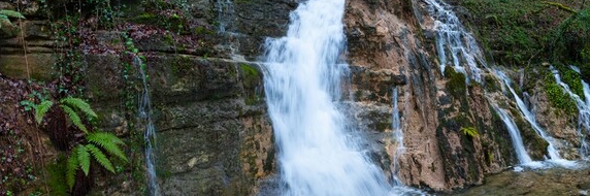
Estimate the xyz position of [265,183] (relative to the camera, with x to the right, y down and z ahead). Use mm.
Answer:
(-474, 1382, 7187)

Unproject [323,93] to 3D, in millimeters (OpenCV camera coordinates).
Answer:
(563, -92, 8688)

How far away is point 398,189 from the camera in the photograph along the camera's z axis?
8301 millimetres

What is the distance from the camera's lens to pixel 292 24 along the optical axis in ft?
34.2

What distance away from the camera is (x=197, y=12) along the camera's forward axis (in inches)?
361

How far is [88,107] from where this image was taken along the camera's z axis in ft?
17.0

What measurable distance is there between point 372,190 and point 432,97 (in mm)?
2515

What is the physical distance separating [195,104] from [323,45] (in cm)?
378

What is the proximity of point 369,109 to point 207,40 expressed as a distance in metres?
3.42

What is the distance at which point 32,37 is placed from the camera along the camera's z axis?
227 inches

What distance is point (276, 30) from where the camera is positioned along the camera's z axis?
9.97 m

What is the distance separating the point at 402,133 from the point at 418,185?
106cm

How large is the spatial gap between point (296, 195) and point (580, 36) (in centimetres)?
1103

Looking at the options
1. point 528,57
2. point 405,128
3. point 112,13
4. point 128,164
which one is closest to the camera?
point 128,164

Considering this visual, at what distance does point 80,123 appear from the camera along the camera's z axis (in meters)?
5.23

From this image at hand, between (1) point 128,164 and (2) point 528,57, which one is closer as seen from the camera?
(1) point 128,164

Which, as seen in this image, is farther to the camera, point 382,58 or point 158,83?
point 382,58

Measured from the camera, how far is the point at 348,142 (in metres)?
8.34

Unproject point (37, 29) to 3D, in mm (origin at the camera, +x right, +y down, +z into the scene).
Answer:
(-3318, -886, 5823)

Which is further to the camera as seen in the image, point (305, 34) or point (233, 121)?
point (305, 34)

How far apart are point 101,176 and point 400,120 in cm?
569

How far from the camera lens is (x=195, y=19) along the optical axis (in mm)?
8901

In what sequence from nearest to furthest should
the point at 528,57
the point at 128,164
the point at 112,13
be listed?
the point at 128,164 < the point at 112,13 < the point at 528,57
